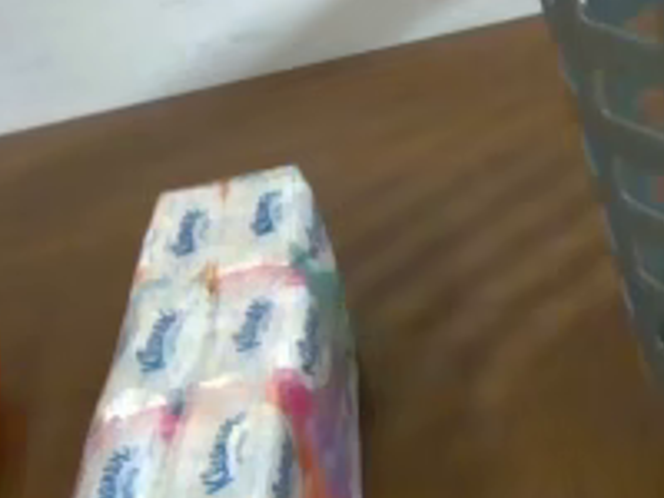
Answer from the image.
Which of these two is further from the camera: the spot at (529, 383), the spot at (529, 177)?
The spot at (529, 177)
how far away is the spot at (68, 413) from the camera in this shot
41.6 centimeters
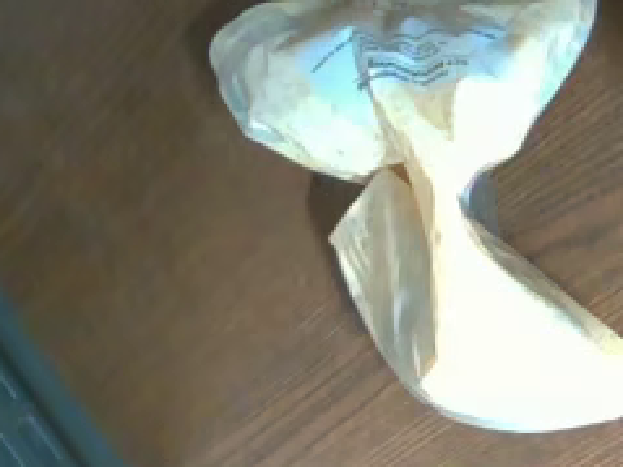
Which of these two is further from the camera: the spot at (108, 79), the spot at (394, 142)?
The spot at (108, 79)
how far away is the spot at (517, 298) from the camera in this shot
28.0 centimeters
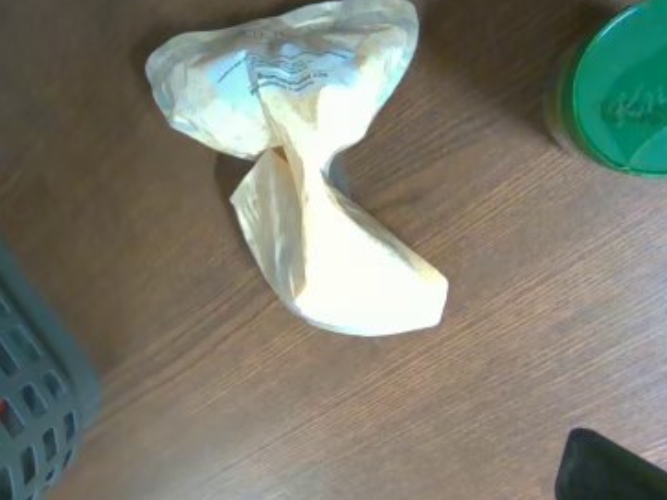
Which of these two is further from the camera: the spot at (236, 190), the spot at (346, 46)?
The spot at (236, 190)
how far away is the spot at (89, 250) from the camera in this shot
38.9 centimeters
